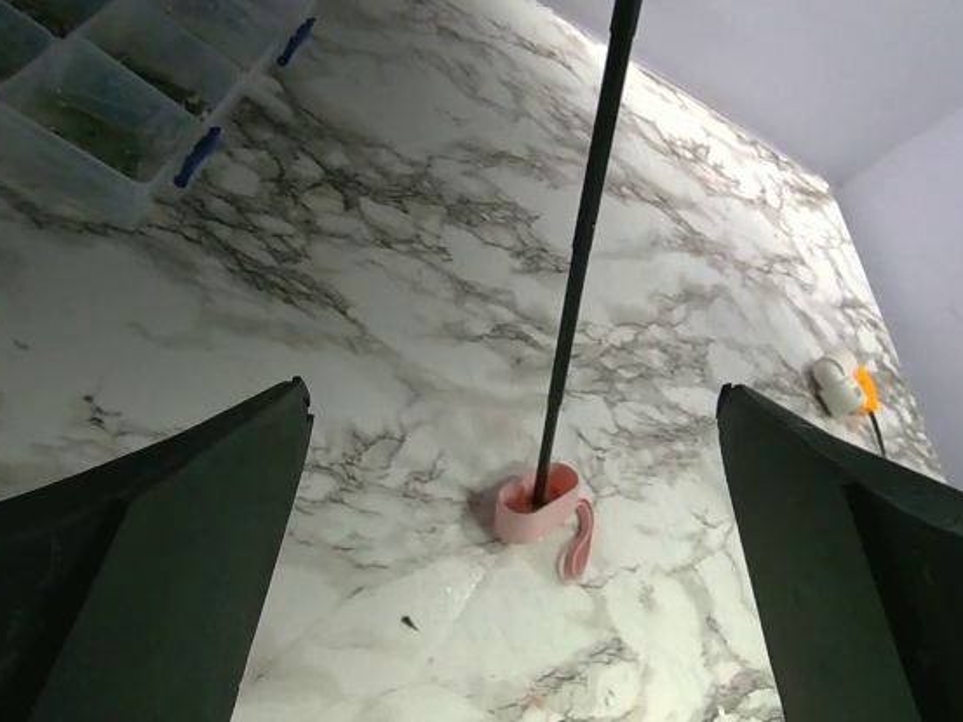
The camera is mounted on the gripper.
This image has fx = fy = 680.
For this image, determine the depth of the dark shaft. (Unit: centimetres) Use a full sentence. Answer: Along the camera's viewing axis, the dark shaft is 28.1 cm out.
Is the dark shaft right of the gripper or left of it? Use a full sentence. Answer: Horizontally, the dark shaft is offset from the gripper to the right.
